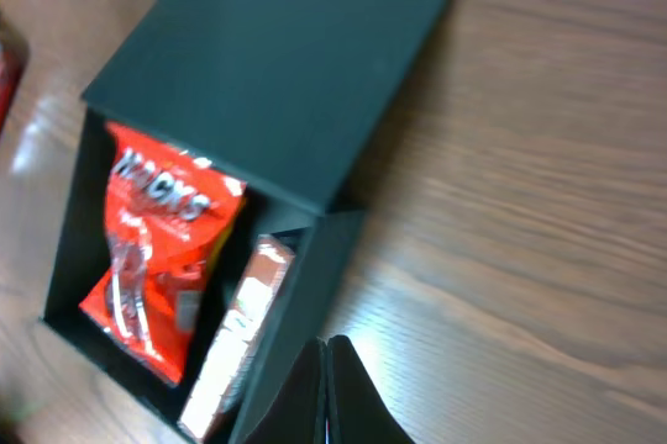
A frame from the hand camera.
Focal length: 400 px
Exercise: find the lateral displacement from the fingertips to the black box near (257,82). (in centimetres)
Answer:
4.0 centimetres to the left
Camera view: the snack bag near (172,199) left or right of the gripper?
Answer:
Left
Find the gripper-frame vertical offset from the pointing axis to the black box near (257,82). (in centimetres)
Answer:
4.6 centimetres up
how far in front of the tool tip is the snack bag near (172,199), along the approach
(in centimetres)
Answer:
About 17.4 centimetres
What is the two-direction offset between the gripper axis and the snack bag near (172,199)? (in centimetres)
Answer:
9.9 centimetres to the left, 2.6 centimetres down
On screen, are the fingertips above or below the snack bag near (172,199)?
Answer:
Below
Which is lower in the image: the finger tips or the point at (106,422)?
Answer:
The point at (106,422)
